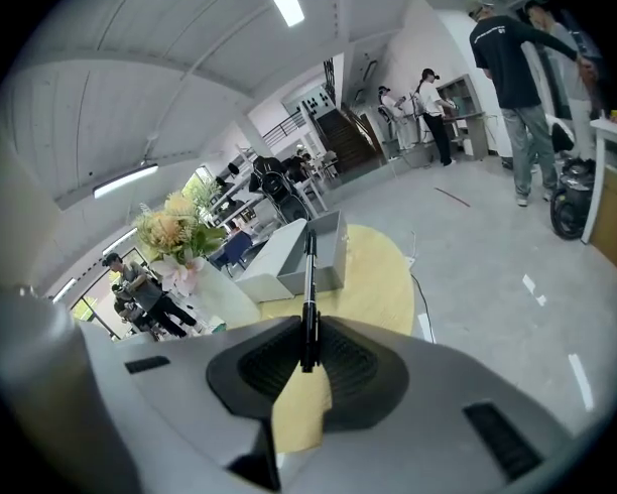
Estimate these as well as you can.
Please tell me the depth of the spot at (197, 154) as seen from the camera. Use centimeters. 285.3 centimeters.
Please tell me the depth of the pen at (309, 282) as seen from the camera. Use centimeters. 13.0 centimeters.
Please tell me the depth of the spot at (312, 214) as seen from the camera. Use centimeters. 234.8 centimeters.
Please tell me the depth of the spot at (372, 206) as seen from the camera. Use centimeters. 212.8 centimeters.
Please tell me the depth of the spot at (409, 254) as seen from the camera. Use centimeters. 108.7 centimeters.
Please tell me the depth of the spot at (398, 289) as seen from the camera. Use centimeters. 19.8 centimeters.
